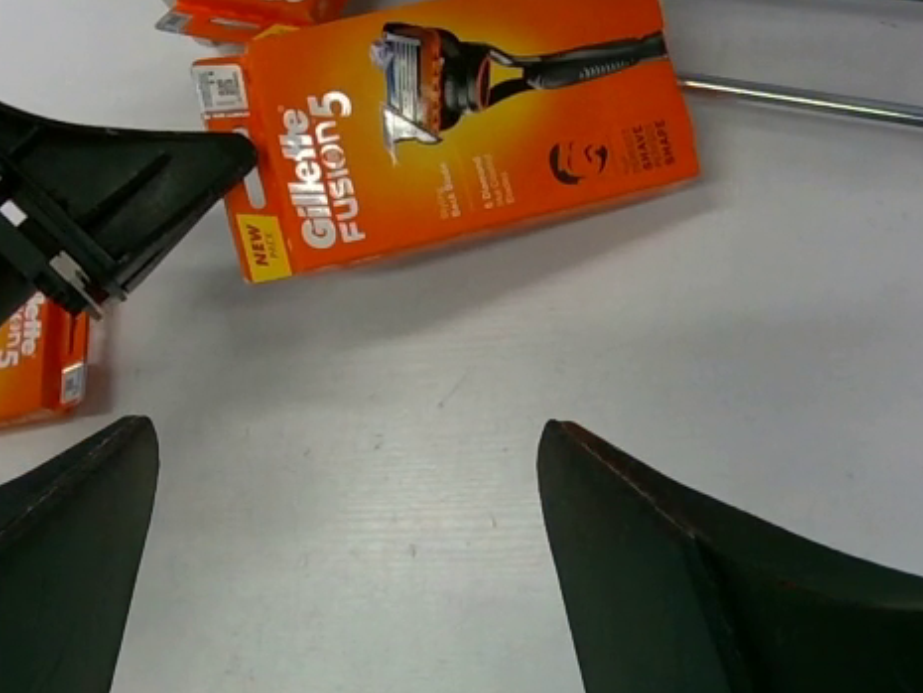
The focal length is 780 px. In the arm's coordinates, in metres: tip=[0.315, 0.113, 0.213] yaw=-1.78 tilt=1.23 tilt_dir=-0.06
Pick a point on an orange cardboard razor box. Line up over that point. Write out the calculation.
Orange cardboard razor box: pixel (513, 104)
Spot straight below the gripper: (527, 521)
Error right in the image ~ 0.017 m
Error up in the image ~ 0.164 m
Image right, in the arm's axes = (cos(yaw), sin(yaw)) = (cos(-1.78), sin(-1.78)) = (-0.208, -0.978)
Image up, in the arm's axes = (-sin(yaw), cos(yaw)) = (0.978, -0.208)
Move = error right * image right + error up * image up = 0.017 * (-0.208, -0.978) + 0.164 * (0.978, -0.208) = (0.157, -0.051) m
Goal = tip + move = (0.315, 0.113) + (0.157, -0.051) = (0.472, 0.062) m
Length of the move = sqrt(0.157**2 + (-0.051)**2) = 0.165 m
Already lined up (within 0.02 m)? 0.165 >= 0.02, so no
